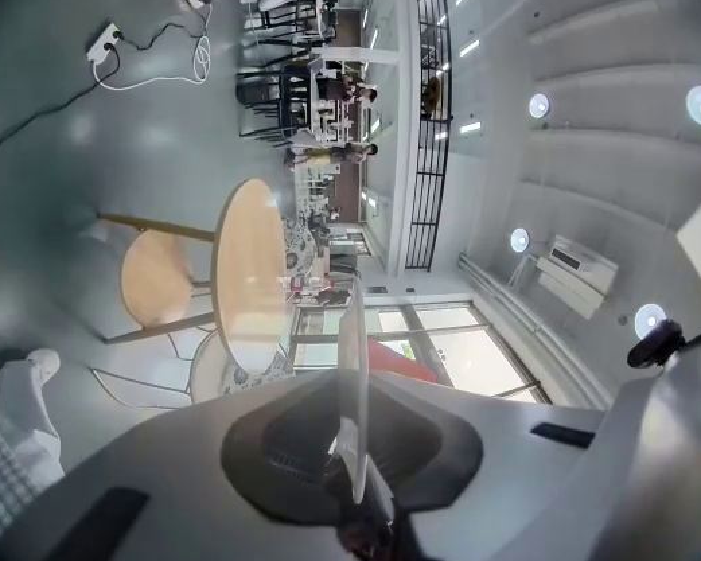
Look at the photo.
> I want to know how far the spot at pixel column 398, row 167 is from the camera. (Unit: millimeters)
approx. 3964 millimeters
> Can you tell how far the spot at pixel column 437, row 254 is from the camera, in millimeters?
approx. 5093 millimeters
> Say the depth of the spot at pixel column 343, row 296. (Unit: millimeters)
approx. 4048 millimeters
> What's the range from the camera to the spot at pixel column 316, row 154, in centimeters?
approx. 336.3 centimeters
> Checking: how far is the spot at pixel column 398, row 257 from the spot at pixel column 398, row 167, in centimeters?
approx. 209.1 centimeters
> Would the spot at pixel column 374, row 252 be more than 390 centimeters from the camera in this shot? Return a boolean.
true
